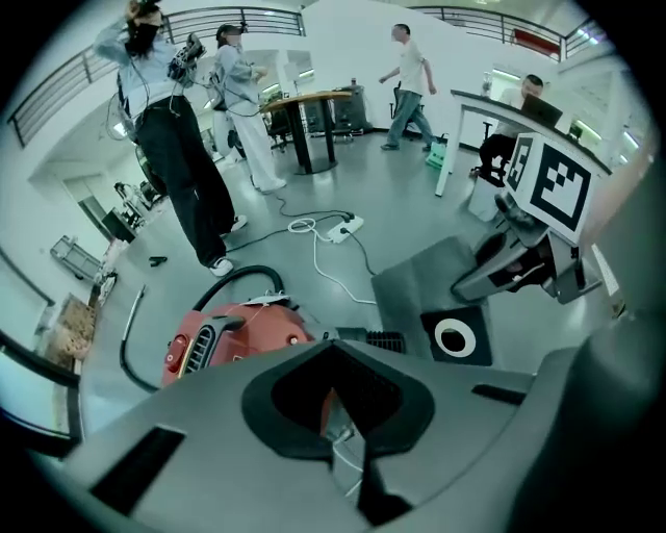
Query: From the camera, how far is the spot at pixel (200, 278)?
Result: 81.6cm
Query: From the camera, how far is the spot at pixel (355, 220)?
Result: 90.1cm
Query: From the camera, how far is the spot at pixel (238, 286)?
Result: 73.5cm
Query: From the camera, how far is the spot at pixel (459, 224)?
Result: 83.5cm
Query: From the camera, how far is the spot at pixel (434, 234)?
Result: 80.1cm
